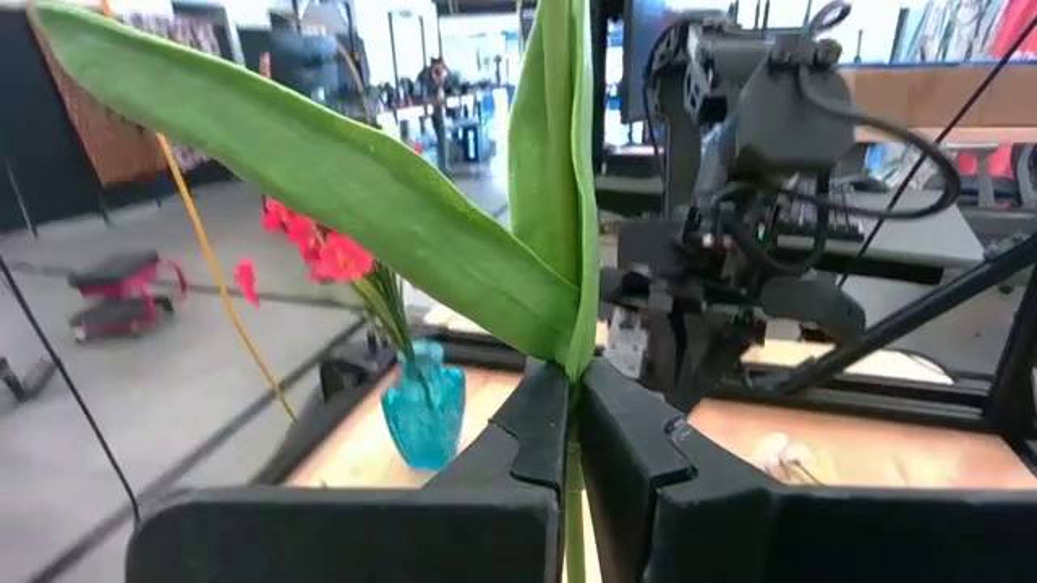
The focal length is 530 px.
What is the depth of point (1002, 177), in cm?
289.8
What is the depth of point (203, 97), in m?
0.101
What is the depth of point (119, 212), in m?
5.032
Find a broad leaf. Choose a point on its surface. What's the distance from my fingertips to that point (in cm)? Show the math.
Where the fingertips would meet: pixel (571, 389), depth ≈ 11.0 cm
Broad leaf: pixel (326, 162), depth ≈ 10.3 cm
Forward = object depth − fingertip depth = 10.3 − 11.0 = -0.7 cm
Right of the fingertips ≈ -4.9 cm
Down from the fingertips ≈ -4.5 cm
Straight-line distance = √(forward² + right² + down²) = √((-0.7)² + (-4.9)² + (-4.5)²) = 6.7 cm
